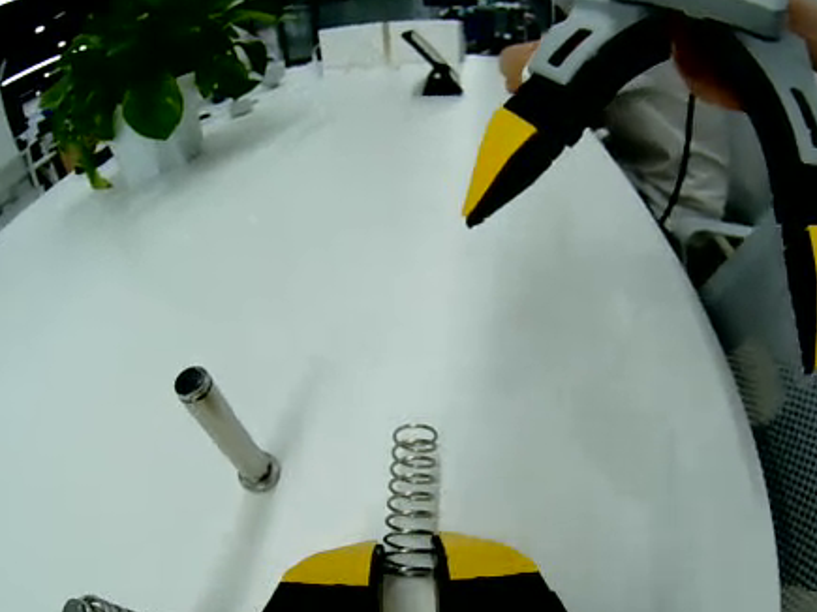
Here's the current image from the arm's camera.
Query: What distance separates the smooth post at (198,389) from the potted plant at (130,70)?
Result: 445 millimetres
Query: Would a 30 millimetres slot accommodate the spring at (410,519) widthwise?
Result: yes
Query: Which of the potted plant at (130,70) and the spring at (410,519) is the camera farther from?
Result: the potted plant
